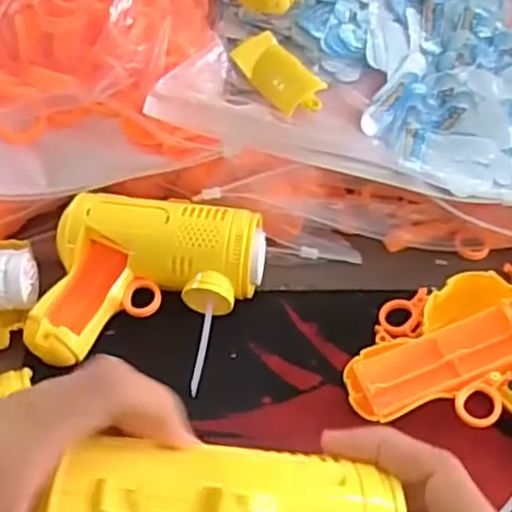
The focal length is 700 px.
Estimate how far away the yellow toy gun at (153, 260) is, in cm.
43.8
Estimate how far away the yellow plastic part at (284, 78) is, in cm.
46.7
